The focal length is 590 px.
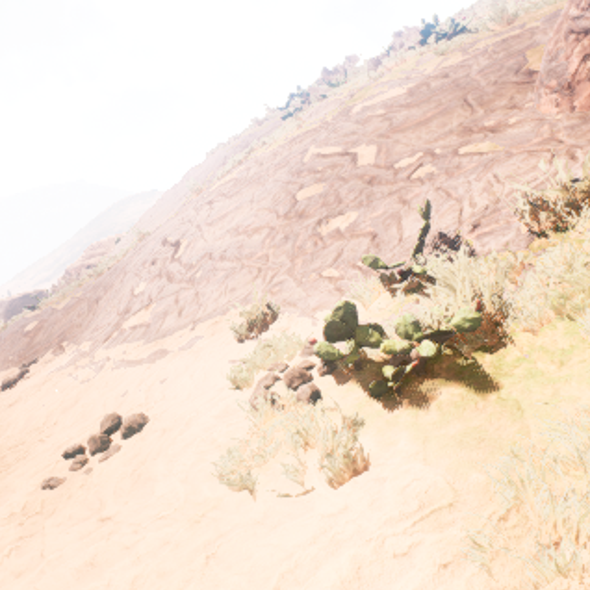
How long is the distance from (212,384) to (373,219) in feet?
7.90

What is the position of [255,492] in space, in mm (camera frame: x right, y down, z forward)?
(-224, 961, 3063)

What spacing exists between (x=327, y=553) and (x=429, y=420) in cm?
95

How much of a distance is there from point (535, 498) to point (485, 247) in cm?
275

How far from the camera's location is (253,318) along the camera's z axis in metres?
5.44

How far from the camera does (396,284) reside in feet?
15.3

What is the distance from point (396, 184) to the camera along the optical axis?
6327mm

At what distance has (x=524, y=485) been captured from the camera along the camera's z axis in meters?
2.40

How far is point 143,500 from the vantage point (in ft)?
11.4

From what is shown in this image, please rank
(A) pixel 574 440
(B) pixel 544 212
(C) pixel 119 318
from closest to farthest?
(A) pixel 574 440
(B) pixel 544 212
(C) pixel 119 318

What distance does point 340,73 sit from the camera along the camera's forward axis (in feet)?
55.9

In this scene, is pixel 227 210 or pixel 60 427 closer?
pixel 60 427

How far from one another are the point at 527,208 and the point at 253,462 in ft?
8.79

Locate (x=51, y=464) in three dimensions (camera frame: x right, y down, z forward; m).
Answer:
(-1.93, 1.33, 4.58)

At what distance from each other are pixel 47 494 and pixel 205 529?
1.67m

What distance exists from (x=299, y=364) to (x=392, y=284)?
3.74 feet

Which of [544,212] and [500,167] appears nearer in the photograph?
[544,212]

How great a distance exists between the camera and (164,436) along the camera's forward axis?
4216 mm

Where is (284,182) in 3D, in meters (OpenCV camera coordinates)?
(-0.18, -1.56, 8.14)

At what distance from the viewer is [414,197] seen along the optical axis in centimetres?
594

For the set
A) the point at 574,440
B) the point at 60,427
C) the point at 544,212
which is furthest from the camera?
the point at 60,427

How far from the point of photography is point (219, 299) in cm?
674
